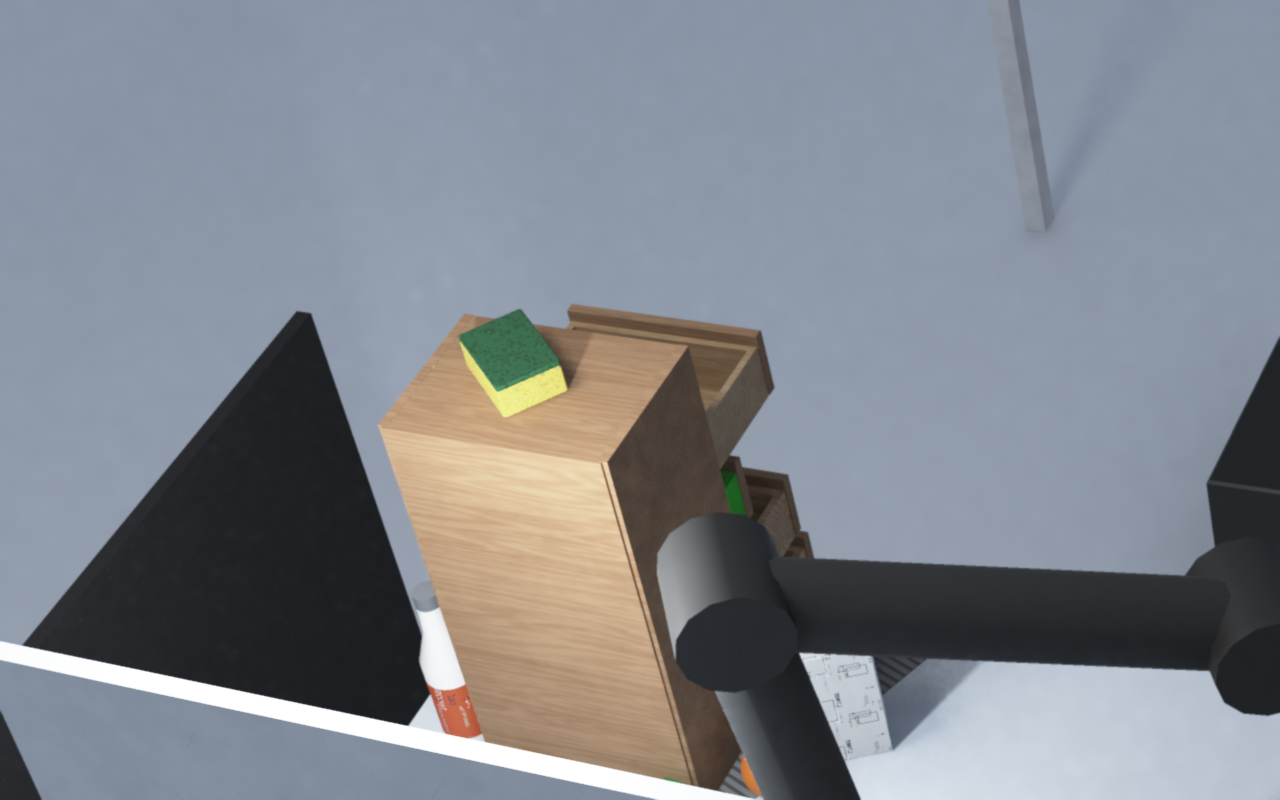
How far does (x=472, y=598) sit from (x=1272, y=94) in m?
2.861

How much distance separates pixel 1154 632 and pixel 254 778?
793mm

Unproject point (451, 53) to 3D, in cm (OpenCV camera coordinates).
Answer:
(-37.7, -69.3, 644.2)

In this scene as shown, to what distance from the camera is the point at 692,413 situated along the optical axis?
126.60 inches

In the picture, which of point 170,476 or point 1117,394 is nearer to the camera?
point 170,476

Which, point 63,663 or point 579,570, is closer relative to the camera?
point 63,663

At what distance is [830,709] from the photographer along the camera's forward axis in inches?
131.31

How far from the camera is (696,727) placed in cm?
331.9

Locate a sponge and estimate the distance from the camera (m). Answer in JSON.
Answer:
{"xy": [513, 362], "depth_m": 3.162}

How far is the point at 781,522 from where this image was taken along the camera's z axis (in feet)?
11.405

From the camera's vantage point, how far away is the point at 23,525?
5.528 metres

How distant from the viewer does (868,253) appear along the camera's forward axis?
5.626m

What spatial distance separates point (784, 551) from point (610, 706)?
29.8 centimetres

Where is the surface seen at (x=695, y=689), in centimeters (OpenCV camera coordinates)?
(5.7, 29.7, 330.6)

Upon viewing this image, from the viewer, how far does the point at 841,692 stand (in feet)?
10.898

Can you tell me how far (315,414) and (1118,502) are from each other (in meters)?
1.662

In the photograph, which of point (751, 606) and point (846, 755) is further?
point (846, 755)

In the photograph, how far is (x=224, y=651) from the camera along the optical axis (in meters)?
3.664
